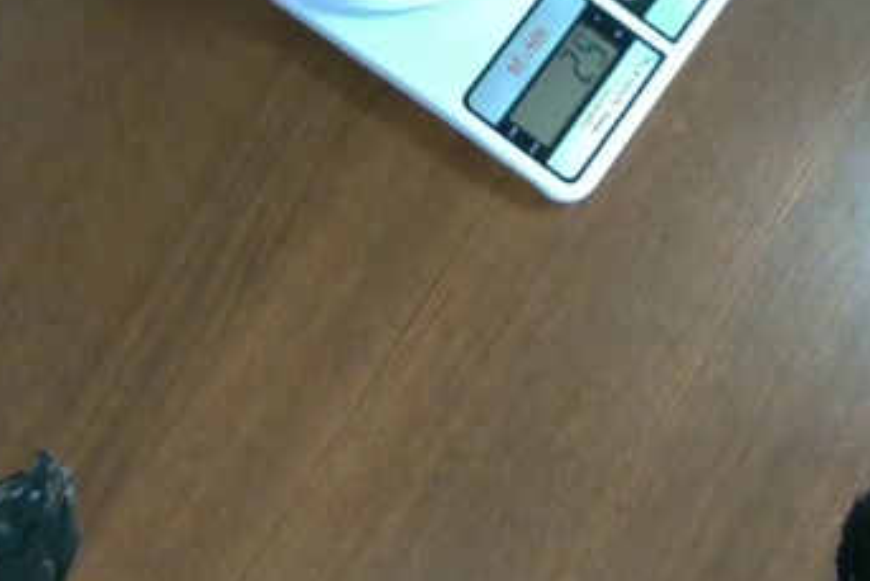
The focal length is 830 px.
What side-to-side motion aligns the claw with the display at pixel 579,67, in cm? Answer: right by 4.3 cm
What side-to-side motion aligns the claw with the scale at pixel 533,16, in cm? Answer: right by 2.5 cm
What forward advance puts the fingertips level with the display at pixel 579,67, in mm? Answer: 255 mm
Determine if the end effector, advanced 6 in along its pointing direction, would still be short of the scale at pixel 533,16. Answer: yep
